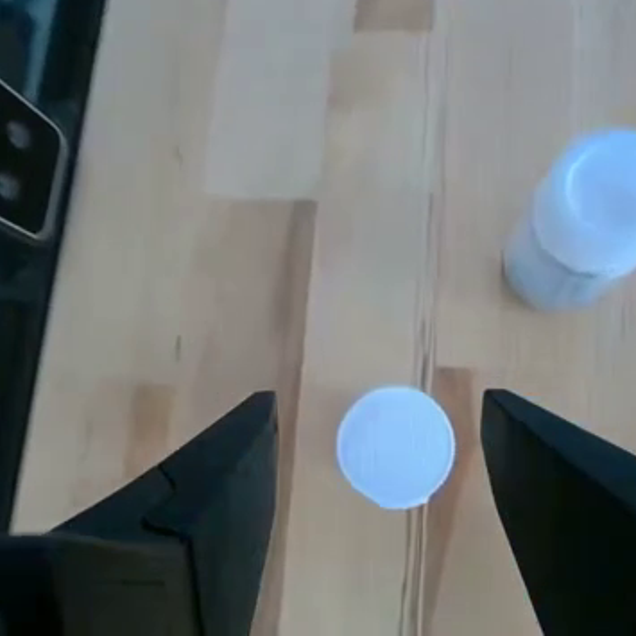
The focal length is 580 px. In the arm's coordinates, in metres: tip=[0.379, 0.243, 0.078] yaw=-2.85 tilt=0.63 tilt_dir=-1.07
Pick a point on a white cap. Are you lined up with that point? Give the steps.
White cap: at (396, 432)
Going straight down, the gripper lands at: (396, 422)
Error right in the image ≈ -0.001 m
Error up in the image ≈ -0.002 m
Image right, in the arm's axes = (cos(yaw), sin(yaw)) = (cos(-2.85), sin(-2.85)) = (-0.958, -0.287)
Image up, in the arm's axes = (-sin(yaw), cos(yaw)) = (0.287, -0.958)
Move = error right · image right + error up · image up = -0.001 · (-0.958, -0.287) + (-0.002) · (0.287, -0.958) = (0.000, 0.002) m
New position = tip + move = (0.379, 0.243) + (0.000, 0.002) = (0.379, 0.245) m
Distance to move = √(0.000² + 0.002²) = 0.002 m
Lined up (within 0.02 m)? 0.002 < 0.02, so yes
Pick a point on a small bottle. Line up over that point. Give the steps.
Small bottle: at (611, 196)
Going straight down, the gripper lands at: (396, 422)
Error right in the image ≈ 0.052 m
Error up in the image ≈ 0.052 m
Image right, in the arm's axes = (cos(yaw), sin(yaw)) = (cos(-2.85), sin(-2.85)) = (-0.958, -0.287)
Image up, in the arm's axes = (-sin(yaw), cos(yaw)) = (0.287, -0.958)
Move = error right · image right + error up · image up = 0.052 · (-0.958, -0.287) + 0.052 · (0.287, -0.958) = (-0.035, -0.065) m
New position = tip + move = (0.379, 0.243) + (-0.035, -0.065) = (0.344, 0.178) m
Distance to move = √((-0.035)² + (-0.065)²) = 0.074 m
Lined up to begin with (within 0.02 m)? 0.074 ≥ 0.02, so no
